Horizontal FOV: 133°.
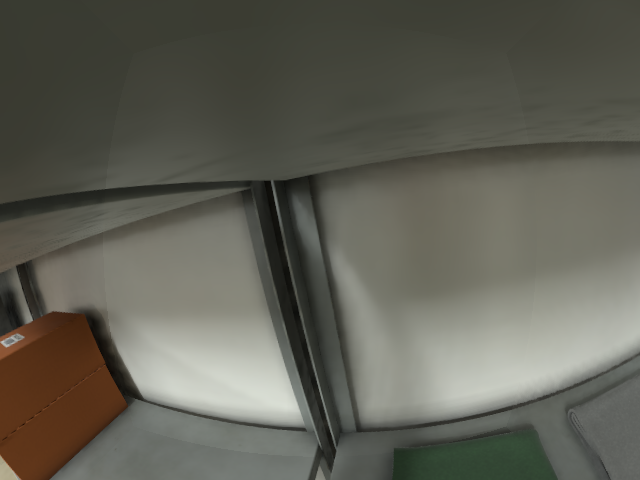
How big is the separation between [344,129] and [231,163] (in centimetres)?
5.0

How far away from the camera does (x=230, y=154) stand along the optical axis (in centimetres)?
9.0

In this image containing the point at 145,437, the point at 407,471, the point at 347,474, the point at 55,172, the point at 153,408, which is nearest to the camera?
the point at 55,172

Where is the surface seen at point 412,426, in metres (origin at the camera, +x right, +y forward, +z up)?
(0.145, 0.348, -0.293)

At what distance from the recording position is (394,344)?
0.324 m

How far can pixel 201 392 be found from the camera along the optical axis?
0.419 m

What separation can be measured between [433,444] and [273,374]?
255mm

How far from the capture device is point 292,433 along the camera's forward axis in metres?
0.362

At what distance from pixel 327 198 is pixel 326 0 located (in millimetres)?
284

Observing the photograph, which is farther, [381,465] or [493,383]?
[493,383]

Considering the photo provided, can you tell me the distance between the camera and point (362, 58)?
0.117 ft

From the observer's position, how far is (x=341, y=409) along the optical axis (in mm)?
342

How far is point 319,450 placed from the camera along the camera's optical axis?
1.082 feet

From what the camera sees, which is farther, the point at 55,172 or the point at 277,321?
the point at 277,321

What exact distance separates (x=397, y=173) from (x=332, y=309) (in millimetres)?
168

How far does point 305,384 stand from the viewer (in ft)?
1.051

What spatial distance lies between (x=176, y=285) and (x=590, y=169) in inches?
23.80

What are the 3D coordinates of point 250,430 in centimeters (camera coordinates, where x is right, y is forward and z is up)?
(-11.6, 37.6, -31.9)

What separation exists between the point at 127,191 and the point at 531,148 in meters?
0.376

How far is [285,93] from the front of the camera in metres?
0.046

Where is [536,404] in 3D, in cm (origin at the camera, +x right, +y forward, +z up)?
(32.9, 27.4, -25.0)

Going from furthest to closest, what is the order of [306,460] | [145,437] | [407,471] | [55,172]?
[145,437], [306,460], [407,471], [55,172]

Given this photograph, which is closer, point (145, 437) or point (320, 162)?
point (320, 162)
